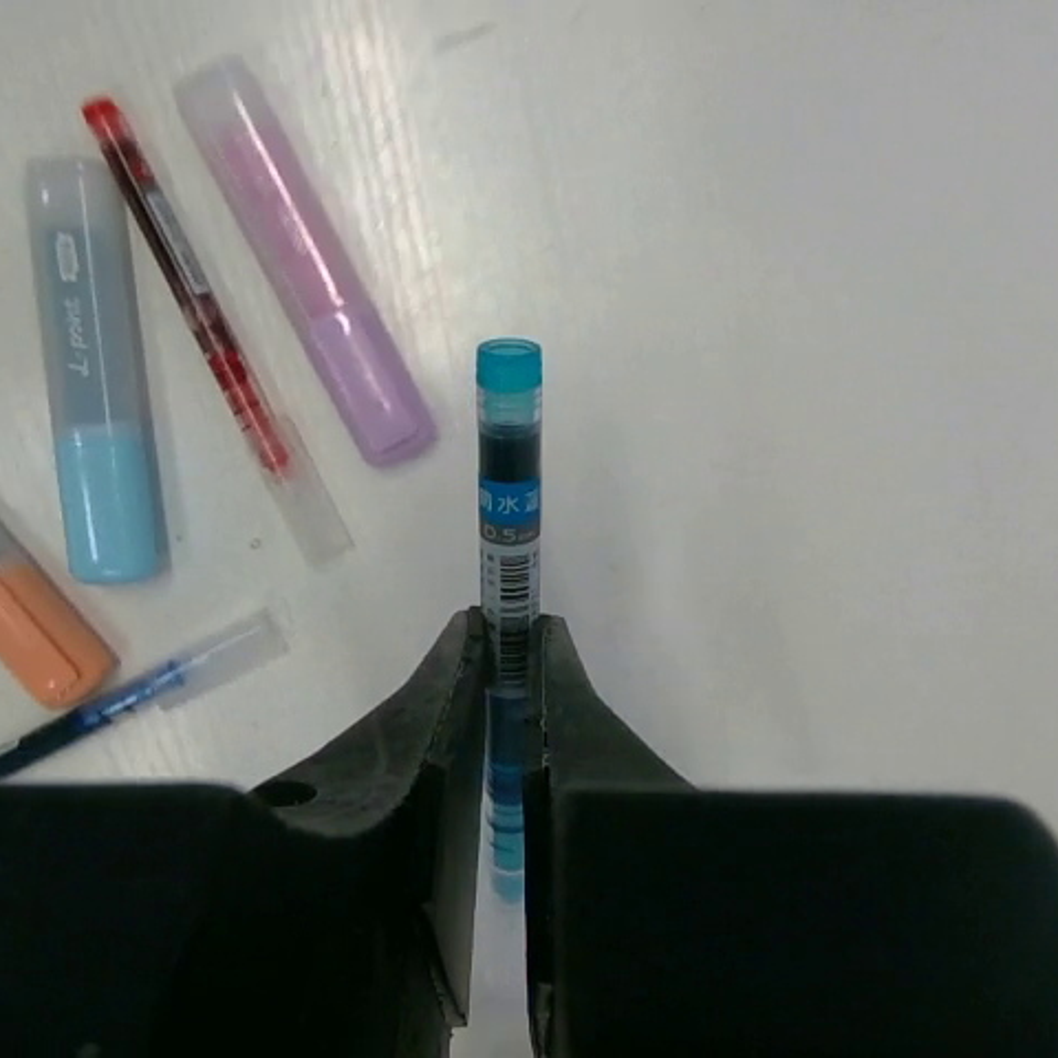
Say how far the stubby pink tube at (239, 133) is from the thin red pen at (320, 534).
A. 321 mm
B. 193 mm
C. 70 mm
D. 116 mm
D. 116 mm
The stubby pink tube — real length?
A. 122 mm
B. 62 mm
A. 122 mm
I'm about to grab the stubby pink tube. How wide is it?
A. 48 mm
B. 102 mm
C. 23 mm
C. 23 mm
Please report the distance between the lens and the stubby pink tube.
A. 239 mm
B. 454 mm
A. 239 mm
